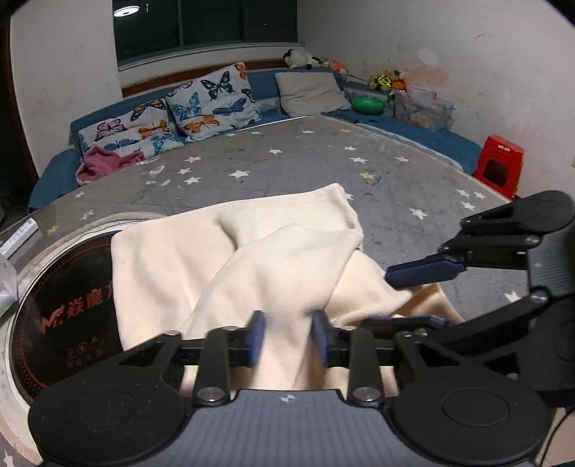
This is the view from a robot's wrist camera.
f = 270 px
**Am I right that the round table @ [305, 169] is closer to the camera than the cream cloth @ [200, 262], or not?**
no

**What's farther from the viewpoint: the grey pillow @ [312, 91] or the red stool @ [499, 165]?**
The grey pillow sits farther back.

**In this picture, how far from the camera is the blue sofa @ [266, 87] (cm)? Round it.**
I'd say 177 cm.

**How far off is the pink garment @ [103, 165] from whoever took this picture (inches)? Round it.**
The depth is 41 in.

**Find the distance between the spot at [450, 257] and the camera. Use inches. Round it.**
It's roughly 5 in from the lens.

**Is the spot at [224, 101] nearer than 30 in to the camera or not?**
no

